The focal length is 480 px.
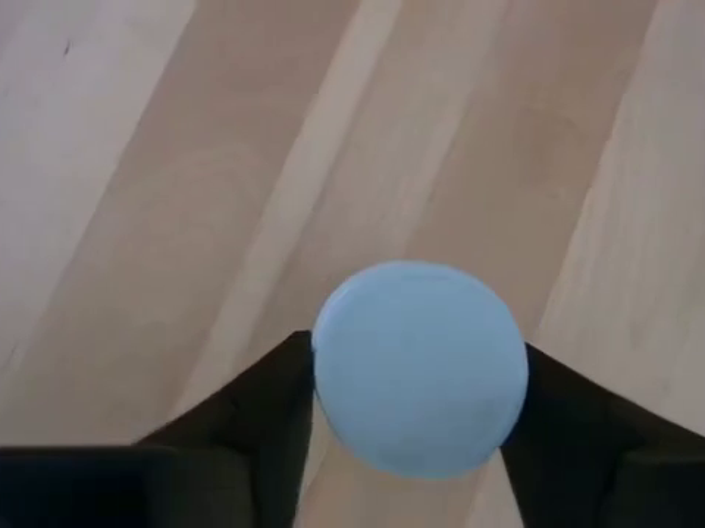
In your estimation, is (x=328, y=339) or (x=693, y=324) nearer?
(x=328, y=339)

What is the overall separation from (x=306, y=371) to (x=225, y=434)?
0.91 inches

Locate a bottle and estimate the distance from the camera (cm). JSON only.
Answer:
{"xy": [420, 365], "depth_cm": 7.9}

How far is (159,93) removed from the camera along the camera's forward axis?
0.149 m

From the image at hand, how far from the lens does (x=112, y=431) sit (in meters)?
0.139

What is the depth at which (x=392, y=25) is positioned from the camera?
0.156 metres

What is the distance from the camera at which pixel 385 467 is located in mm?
77

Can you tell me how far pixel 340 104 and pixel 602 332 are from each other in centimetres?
11.1

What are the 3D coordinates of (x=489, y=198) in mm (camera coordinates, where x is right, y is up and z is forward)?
(44, 21, 152)

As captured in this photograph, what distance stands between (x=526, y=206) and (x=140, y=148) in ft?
0.404

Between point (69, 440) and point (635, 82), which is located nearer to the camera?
point (69, 440)

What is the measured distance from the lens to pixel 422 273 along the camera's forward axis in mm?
81

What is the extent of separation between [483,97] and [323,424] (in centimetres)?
12.3

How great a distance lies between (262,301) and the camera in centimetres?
14.5

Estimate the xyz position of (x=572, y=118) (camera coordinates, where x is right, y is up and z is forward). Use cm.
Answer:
(7.3, 4.8, 15.6)

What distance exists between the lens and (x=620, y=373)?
150mm

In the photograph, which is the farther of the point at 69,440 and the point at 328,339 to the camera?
the point at 69,440

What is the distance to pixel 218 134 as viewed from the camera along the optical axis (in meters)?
0.149
